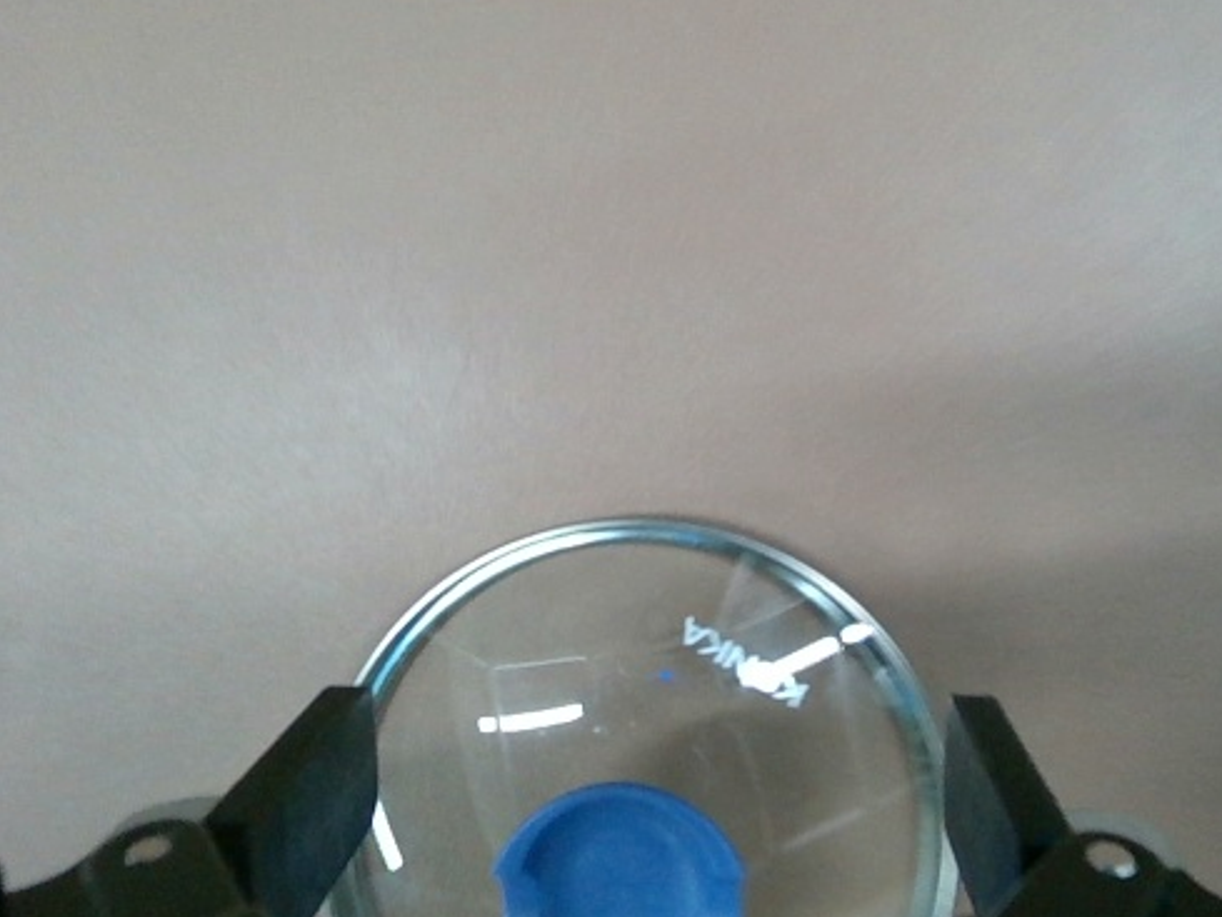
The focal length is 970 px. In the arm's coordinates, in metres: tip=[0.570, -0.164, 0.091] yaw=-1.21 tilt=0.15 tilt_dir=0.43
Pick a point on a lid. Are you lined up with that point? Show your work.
Lid: pixel (665, 675)
Going straight down, the gripper lands at: (690, 631)
Gap right in the picture ≈ -0.007 m
Gap up in the picture ≈ -0.011 m
Picture right, in the arm's axes = (cos(yaw), sin(yaw)) = (cos(-1.21), sin(-1.21)) = (0.353, -0.936)
Picture up, in the arm's axes = (-sin(yaw), cos(yaw)) = (0.936, 0.353)
Move = gap right × picture right + gap up × picture up = -0.007 × (0.353, -0.936) + (-0.011) × (0.936, 0.353) = (-0.013, 0.003) m
Target = tip + move = (0.570, -0.164) + (-0.013, 0.003) = (0.557, -0.161) m
Length of the move = √((-0.013)² + 0.003²) = 0.013 m
Lined up (within 0.02 m)? 0.013 < 0.02, so yes
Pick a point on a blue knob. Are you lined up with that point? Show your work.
Blue knob: pixel (623, 880)
Going straight down, the gripper lands at: (690, 631)
Gap right in the picture ≈ -0.014 m
Gap up in the picture ≈ -0.045 m
Picture right, in the arm's axes = (cos(yaw), sin(yaw)) = (cos(-1.21), sin(-1.21)) = (0.353, -0.936)
Picture up, in the arm's axes = (-sin(yaw), cos(yaw)) = (0.936, 0.353)
Move = gap right × picture right + gap up × picture up = -0.014 × (0.353, -0.936) + (-0.045) × (0.936, 0.353) = (-0.047, -0.003) m
Target = tip + move = (0.570, -0.164) + (-0.047, -0.003) = (0.523, -0.167) m
Length of the move = √((-0.047)² + (-0.003)²) = 0.047 m
Lined up (within 0.02 m)? 0.047 ≥ 0.02, so no
